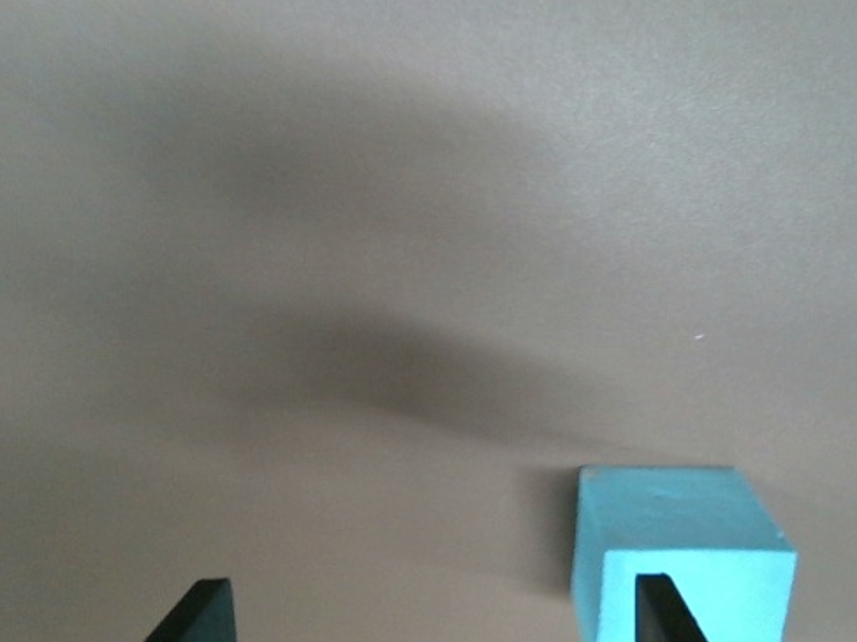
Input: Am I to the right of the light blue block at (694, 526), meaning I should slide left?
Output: no
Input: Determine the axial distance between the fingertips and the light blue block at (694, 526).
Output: 2.3in
